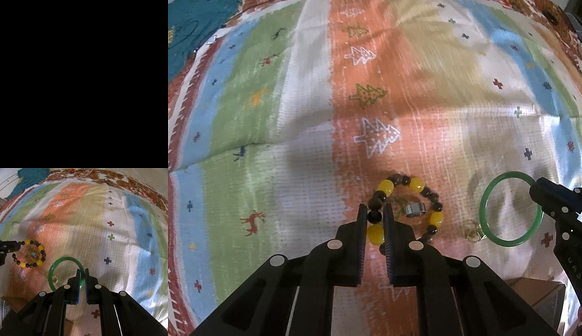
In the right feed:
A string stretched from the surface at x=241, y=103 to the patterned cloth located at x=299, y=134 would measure 0.126 m.
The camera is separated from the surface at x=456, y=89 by 0.192 m.
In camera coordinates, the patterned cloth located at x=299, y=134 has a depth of 0.166 m.
